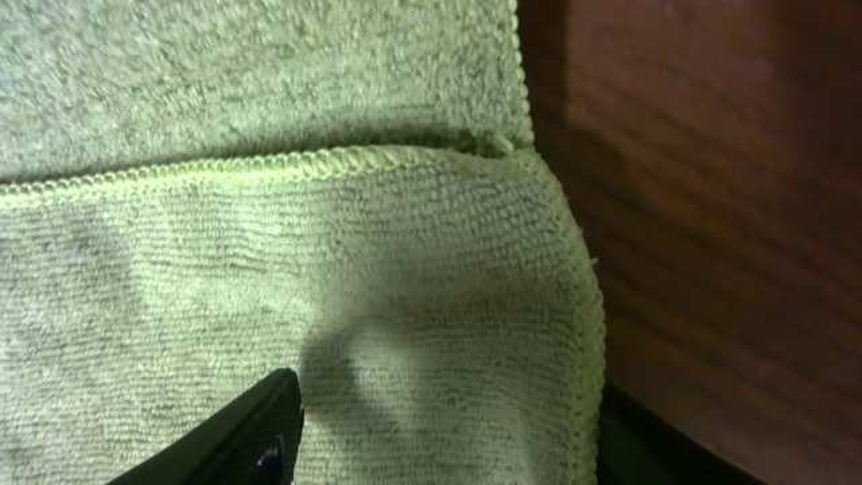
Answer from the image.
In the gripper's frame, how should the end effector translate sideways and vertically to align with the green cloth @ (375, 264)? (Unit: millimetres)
left: 11; up: 29
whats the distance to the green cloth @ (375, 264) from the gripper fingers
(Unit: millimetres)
32
